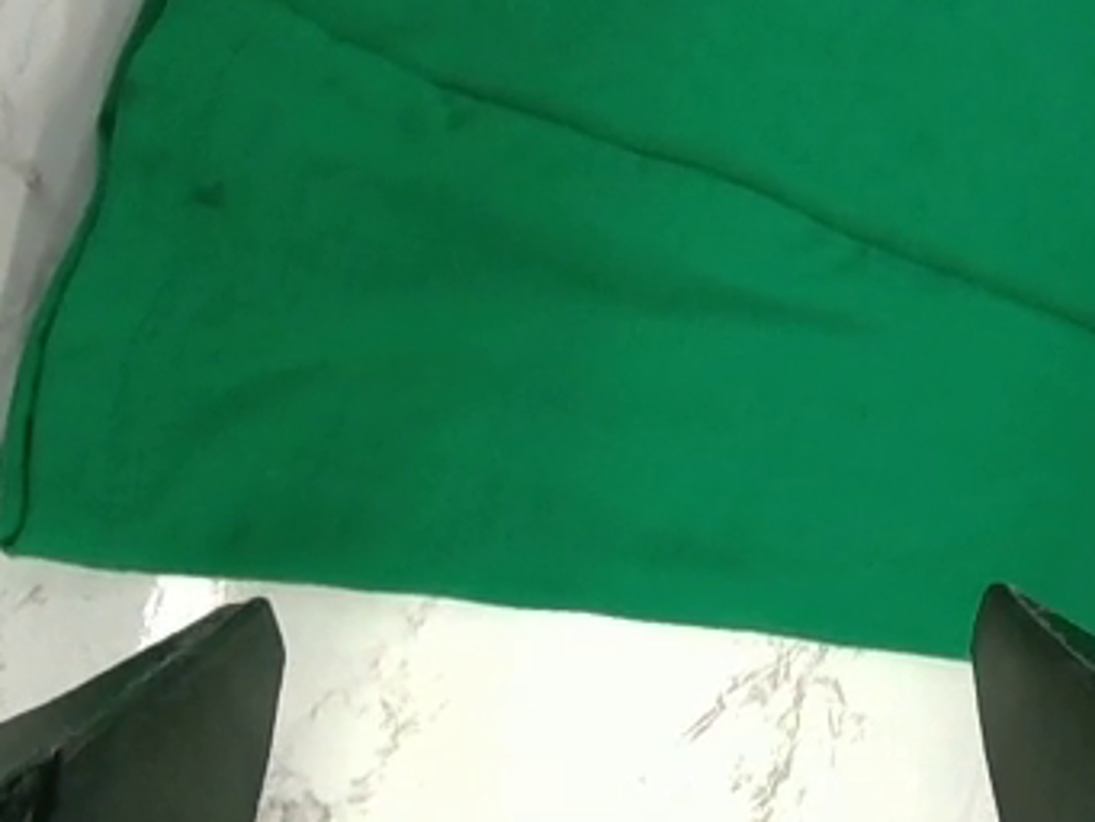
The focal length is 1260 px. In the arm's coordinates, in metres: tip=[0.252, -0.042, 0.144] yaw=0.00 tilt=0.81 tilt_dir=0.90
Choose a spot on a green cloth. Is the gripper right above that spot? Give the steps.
Green cloth: pixel (820, 162)
Going straight down, the gripper lands at: (272, 407)
Offset right in the picture ≈ 0.143 m
Offset up in the picture ≈ 0.045 m
Picture right, in the arm's axes = (cos(yaw), sin(yaw)) = (cos(0.00), sin(0.00)) = (1.000, 0.000)
Picture up, in the arm's axes = (-sin(yaw), cos(yaw)) = (0.000, 1.000)
Move = offset right * picture right + offset up * picture up = 0.143 * (1.000, 0.000) + 0.045 * (0.000, 1.000) = (0.143, 0.045) m
Target = tip + move = (0.252, -0.042) + (0.143, 0.045) = (0.395, 0.003) m
Distance to move = sqrt(0.143^2 + 0.045^2) = 0.150 m
Lined up (within 0.02 m)? 0.150 >= 0.02, so no
